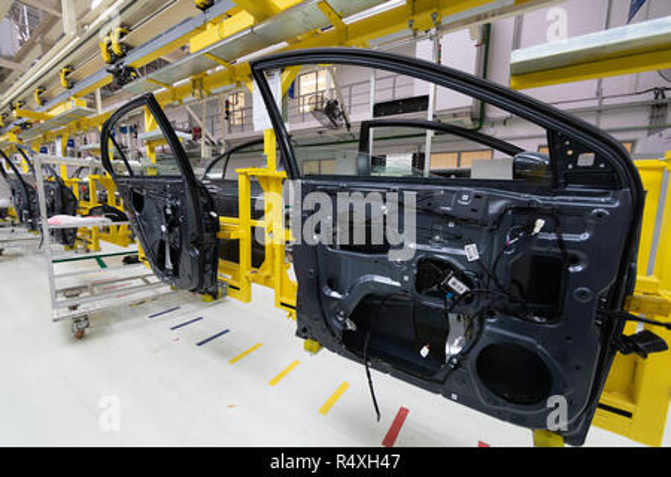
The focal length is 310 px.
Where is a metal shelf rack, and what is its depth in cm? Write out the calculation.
Location: (90, 282)
Edges: (35, 158), (111, 307)
Span in the image = sqrt((111 - 35)^2 + (307 - 158)^2) = 167 px
Real span: about 120.5 cm
Depth = focal length * real span / span in the image = 310 * 120.5 / 167 = 223.7 cm
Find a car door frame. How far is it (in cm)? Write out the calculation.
Location: (501, 102)
Edges: (263, 57), (635, 242)
Span in the image = sqrt((635 - 263)^2 + (242 - 57)^2) = 415 px
Real span: about 100.8 cm
Depth = focal length * real span / span in the image = 310 * 100.8 / 415 = 75.3 cm
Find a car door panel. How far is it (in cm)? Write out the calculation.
Location: (524, 283)
Edges: (252, 72), (619, 334)
Span in the image = sqrt((619 - 252)^2 + (334 - 72)^2) = 451 px
Real span: about 119.6 cm
Depth = focal length * real span / span in the image = 310 * 119.6 / 451 = 82.2 cm
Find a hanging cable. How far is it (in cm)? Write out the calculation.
Location: (366, 352)
Edges: (377, 421), (383, 297)
Span in the image = sqrt((383 - 377)^2 + (421 - 297)^2) = 124 px
Real span: about 43.1 cm
Depth = focal length * real span / span in the image = 310 * 43.1 / 124 = 107.8 cm
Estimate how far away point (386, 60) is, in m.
0.853
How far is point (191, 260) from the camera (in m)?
1.605
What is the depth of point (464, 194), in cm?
83.5
